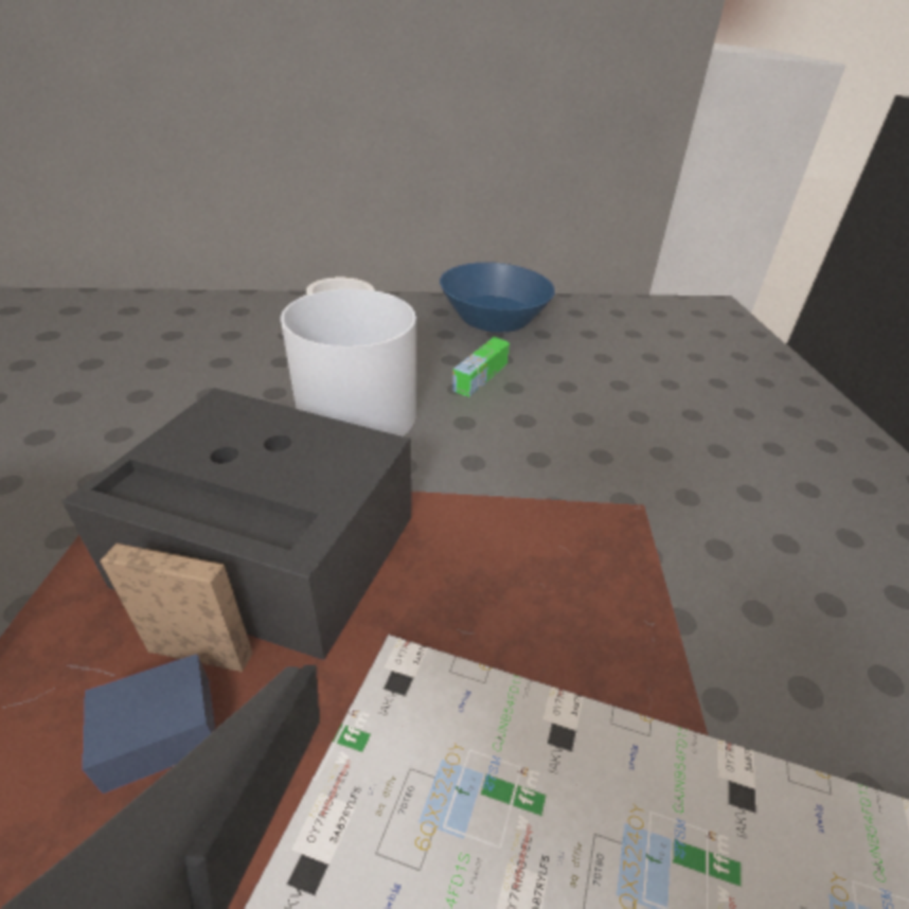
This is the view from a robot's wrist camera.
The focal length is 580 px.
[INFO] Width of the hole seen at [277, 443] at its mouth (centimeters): 1.2
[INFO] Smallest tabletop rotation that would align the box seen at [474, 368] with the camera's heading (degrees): 30
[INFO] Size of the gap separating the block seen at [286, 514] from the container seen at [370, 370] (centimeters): 3.6
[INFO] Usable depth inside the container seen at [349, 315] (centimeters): 6.4
